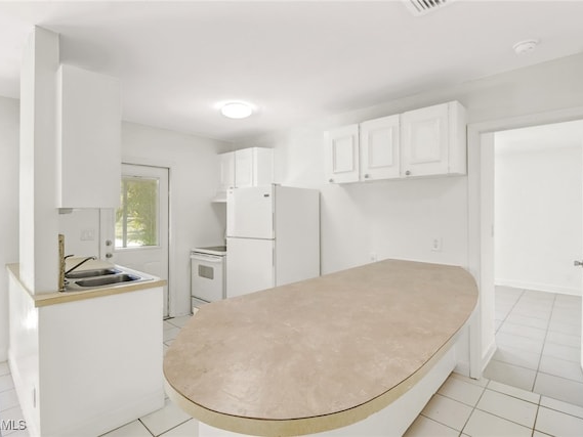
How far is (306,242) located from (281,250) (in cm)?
37

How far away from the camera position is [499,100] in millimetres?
2524

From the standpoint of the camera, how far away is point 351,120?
132 inches

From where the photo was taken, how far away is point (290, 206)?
3.33 meters

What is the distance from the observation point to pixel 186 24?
1.81 meters

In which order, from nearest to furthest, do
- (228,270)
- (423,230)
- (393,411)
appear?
(393,411)
(423,230)
(228,270)

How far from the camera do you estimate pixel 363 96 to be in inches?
117

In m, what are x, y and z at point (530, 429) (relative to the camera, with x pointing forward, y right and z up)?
(2.03, 1.47, -1.30)

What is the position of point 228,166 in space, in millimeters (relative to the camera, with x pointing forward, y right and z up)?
(4376, -857, 714)

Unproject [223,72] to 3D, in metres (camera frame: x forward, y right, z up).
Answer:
(2.41, -0.51, 1.10)

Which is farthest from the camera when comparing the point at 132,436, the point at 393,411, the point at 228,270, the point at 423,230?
the point at 228,270

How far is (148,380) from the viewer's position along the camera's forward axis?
7.12 feet

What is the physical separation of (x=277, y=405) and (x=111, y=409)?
1.89m

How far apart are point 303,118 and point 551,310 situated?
4.14m

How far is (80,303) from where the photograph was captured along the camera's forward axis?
1.86 metres

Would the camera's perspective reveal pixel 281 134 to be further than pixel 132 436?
Yes

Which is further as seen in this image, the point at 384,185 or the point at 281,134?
the point at 281,134

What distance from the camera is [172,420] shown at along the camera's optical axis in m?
2.12

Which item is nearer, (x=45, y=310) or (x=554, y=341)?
(x=45, y=310)

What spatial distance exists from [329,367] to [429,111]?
234 centimetres

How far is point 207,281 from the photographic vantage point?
156 inches

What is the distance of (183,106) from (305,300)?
8.23 ft

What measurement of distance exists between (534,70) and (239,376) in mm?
2857
